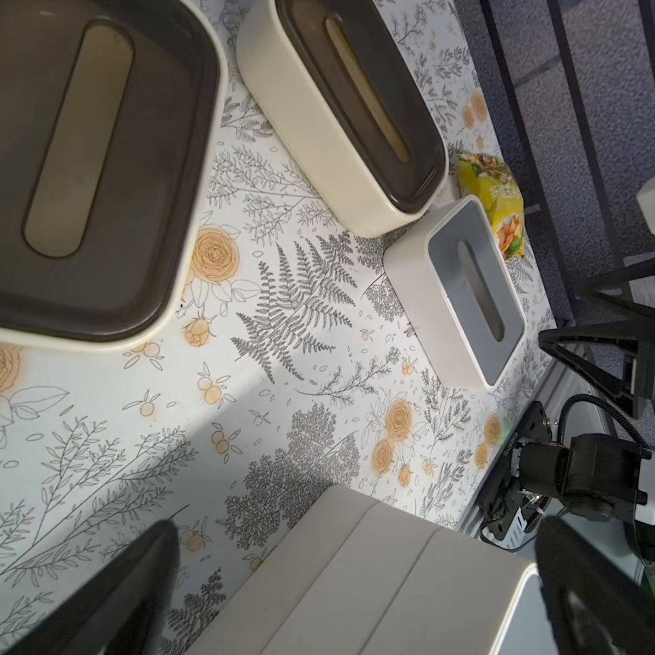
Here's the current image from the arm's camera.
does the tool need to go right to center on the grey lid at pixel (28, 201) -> no
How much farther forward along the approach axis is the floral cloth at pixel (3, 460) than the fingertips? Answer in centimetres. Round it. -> 8 centimetres
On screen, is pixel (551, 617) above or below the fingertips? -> below
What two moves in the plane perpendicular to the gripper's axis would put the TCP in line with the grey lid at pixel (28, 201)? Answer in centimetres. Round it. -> left: 15 centimetres, up: 6 centimetres
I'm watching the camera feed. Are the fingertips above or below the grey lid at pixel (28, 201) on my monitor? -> below
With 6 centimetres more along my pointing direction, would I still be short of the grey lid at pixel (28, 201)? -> yes
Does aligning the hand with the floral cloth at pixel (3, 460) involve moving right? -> no
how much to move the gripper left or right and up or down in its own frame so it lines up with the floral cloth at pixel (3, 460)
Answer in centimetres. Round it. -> left: 19 centimetres, down: 6 centimetres
